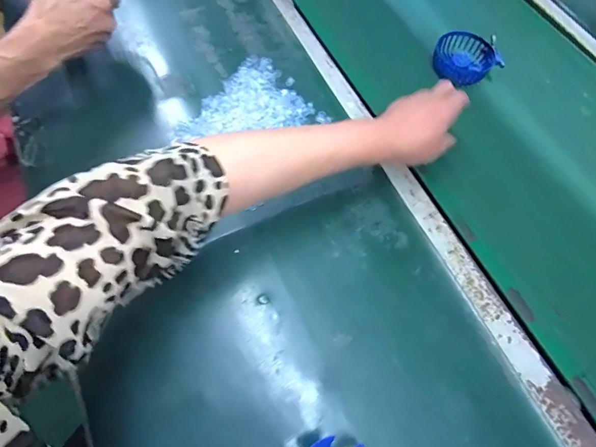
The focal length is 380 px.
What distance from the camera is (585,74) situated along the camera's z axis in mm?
575

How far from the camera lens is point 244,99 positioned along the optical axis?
0.51 metres

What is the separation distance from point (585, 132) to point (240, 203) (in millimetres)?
526

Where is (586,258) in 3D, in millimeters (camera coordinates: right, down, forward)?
(367, 45, 483)

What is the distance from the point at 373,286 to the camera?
427mm

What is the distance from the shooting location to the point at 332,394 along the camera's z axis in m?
0.38

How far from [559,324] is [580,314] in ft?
0.11

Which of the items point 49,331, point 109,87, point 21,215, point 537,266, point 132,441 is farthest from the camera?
point 109,87

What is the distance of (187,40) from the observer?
22.59 inches

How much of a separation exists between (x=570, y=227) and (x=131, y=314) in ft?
1.81

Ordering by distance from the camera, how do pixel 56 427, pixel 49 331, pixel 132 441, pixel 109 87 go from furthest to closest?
pixel 109 87 > pixel 132 441 > pixel 56 427 > pixel 49 331

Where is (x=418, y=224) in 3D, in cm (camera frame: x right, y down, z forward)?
(14.6, 0.1, 45.8)

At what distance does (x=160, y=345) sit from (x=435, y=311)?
0.951 feet

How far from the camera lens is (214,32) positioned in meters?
0.58

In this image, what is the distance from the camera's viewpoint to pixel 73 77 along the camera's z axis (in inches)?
21.17

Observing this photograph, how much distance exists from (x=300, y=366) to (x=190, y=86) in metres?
0.40

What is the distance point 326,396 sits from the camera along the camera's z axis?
37.4 cm

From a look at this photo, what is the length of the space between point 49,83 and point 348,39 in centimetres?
59.0

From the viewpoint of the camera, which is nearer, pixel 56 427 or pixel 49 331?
pixel 49 331

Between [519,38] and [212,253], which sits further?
[519,38]

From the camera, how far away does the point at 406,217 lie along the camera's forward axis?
1.501 feet

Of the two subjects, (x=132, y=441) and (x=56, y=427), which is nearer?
(x=56, y=427)

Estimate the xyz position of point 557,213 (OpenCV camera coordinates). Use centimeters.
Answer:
(35.0, -1.4, 51.1)
